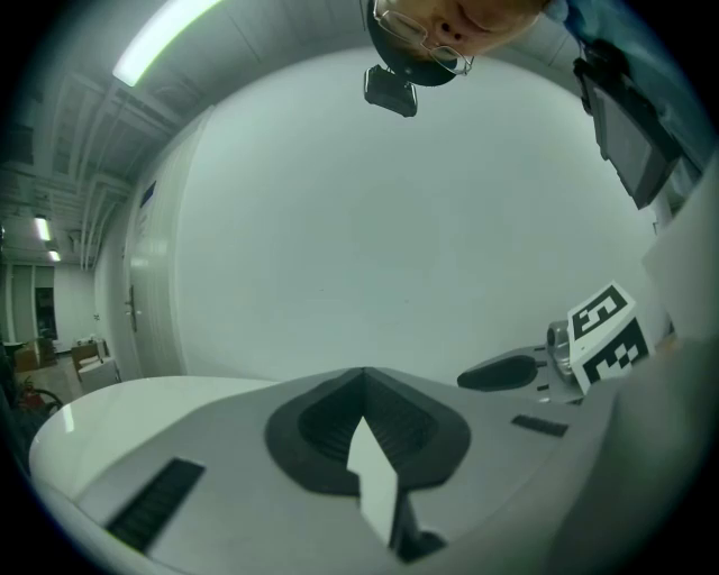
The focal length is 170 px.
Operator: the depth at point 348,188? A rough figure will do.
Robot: About 0.29 m
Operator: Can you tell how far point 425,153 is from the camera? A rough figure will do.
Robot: About 0.26 m
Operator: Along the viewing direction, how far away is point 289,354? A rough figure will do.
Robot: About 0.35 m
